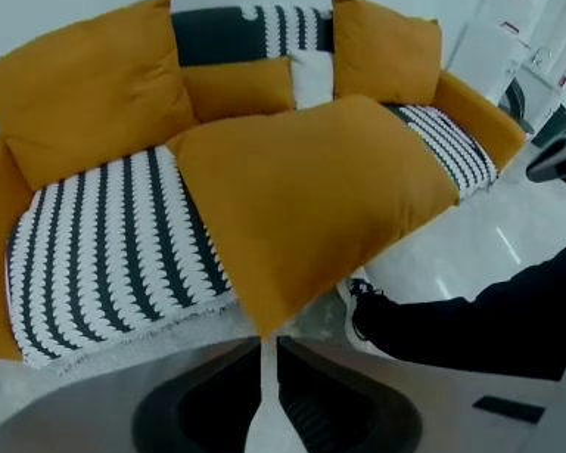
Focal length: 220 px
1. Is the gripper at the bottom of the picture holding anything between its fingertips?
No, it looks empty
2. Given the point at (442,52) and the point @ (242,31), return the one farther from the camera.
The point at (442,52)
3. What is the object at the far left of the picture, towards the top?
A mustard-yellow cushion
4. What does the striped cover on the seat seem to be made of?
Woven fabric
